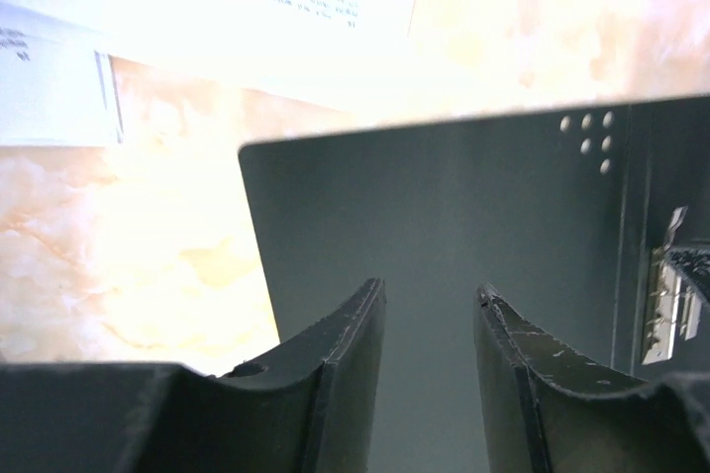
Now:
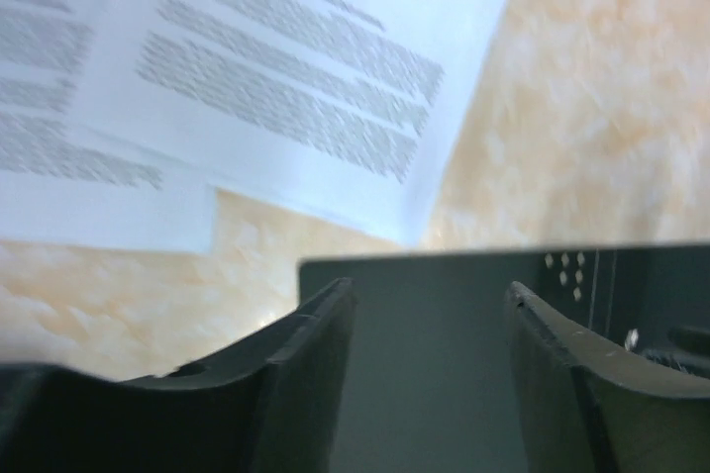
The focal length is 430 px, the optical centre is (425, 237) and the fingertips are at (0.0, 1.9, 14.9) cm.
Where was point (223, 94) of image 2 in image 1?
out of view
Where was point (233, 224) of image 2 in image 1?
[143, 103]
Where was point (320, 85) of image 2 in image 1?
out of view
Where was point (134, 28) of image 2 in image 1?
out of view
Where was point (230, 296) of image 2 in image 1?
[162, 196]
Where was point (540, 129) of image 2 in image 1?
out of view
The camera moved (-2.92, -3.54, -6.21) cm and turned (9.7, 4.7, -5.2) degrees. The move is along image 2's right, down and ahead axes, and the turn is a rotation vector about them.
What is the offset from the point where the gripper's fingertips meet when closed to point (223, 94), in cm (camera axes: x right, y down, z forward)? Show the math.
Same point in image 1: out of view, so can't triangulate
Estimated depth ≈ 25.1 cm
Right of the camera ≈ -12.0 cm
Down from the camera ≈ -8.5 cm
Offset = (right, down, depth) - fingertips = (-12.0, -8.5, 25.1) - (0.0, 1.9, 14.9) = (-12.0, -10.4, 10.2) cm
Would closing now pinch that exact spot? no
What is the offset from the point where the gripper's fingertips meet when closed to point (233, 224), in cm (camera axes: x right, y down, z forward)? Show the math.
Same point in image 1: (143, 103)
Lens distortion: small
With the camera's turn undone = (143, 103) rotated by (-9.7, -4.7, 5.2) degrees = (114, 148)
Disparity in x = 114 - 233 = -119 px
Pixels from centre = 114 - 425 = -311 px
Depth = (focal length × move right - pixels from centre × move ahead) / disparity = (430 × (-2.92) - (-311) × (-6.21)) / (-119) = (-1255.6 - 1931.31) / (-119) = -3186.91 / (-119) = 26.8 cm
Right of the camera = (x - centre x) × depth / focal length = (233 - 425) × 26.8 / 430 = -12.0 cm
Down from the camera = (y - centre y) × depth / focal length = (224 - 237) × 26.8 / 430 = -0.8 cm
Offset = (right, down, depth) - fingertips = (-12.0, -0.8, 26.8) - (0.0, 1.9, 14.9) = (-12.0, -2.7, 11.9) cm
Would closing now pinch that exact spot? no
